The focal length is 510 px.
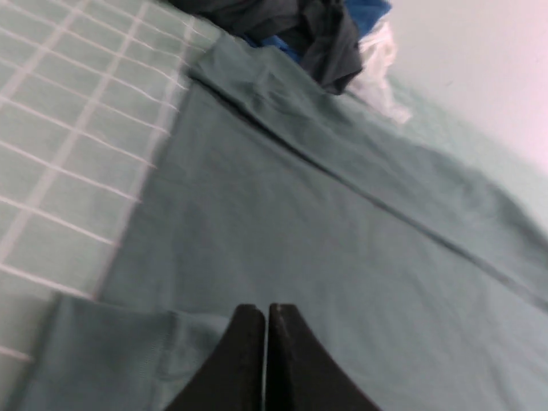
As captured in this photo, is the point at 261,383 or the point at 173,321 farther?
the point at 173,321

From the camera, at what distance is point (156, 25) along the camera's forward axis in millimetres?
500

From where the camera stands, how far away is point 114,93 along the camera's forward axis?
0.382 metres

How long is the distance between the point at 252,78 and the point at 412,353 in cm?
28.3

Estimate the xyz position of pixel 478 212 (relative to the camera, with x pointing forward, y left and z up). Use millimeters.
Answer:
(616, -241, -9)

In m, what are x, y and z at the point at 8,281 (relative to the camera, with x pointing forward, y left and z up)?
(0.233, 0.121, -0.035)

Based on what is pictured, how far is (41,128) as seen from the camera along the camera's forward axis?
1.033ft

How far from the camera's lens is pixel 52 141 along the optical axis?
0.312 m

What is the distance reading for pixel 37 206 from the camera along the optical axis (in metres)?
0.272

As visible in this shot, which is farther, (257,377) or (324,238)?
(324,238)

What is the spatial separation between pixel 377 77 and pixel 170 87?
1.148 feet

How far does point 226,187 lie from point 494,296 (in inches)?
11.73

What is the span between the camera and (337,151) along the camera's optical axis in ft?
1.655

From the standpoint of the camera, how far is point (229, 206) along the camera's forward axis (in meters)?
0.363

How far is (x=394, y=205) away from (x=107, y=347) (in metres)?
0.336

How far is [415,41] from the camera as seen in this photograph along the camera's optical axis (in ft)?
2.538

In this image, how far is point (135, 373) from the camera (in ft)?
0.773

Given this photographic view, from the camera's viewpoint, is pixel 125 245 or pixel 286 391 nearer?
pixel 286 391

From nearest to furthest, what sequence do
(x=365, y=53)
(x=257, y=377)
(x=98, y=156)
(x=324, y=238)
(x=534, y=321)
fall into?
(x=257, y=377) → (x=98, y=156) → (x=324, y=238) → (x=534, y=321) → (x=365, y=53)

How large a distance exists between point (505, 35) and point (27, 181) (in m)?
0.720

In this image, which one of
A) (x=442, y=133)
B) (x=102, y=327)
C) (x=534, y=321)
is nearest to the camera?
(x=102, y=327)

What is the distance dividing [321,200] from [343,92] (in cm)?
24.5

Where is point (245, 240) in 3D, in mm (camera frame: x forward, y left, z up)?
(348, 19, -23)
